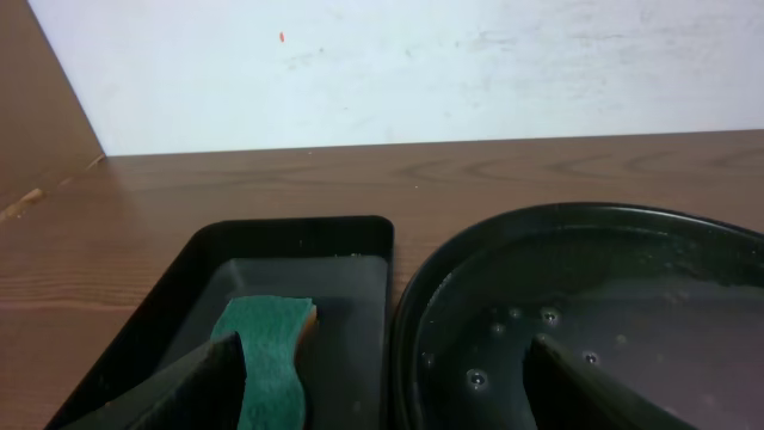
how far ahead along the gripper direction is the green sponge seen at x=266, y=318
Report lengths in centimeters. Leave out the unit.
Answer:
14.5
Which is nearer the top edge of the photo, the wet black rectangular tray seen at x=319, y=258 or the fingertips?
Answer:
the wet black rectangular tray seen at x=319, y=258
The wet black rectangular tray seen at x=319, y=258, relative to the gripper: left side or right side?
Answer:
left
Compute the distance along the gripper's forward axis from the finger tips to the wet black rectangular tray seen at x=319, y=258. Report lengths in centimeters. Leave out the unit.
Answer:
25.1
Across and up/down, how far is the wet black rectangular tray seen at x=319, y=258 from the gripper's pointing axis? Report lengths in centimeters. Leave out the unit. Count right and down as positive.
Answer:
-6.3, 13.2
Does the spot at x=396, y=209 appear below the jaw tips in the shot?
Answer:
no
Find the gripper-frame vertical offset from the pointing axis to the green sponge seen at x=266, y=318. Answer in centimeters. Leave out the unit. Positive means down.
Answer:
11.5
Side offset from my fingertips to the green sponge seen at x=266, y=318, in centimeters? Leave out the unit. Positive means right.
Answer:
-8.4
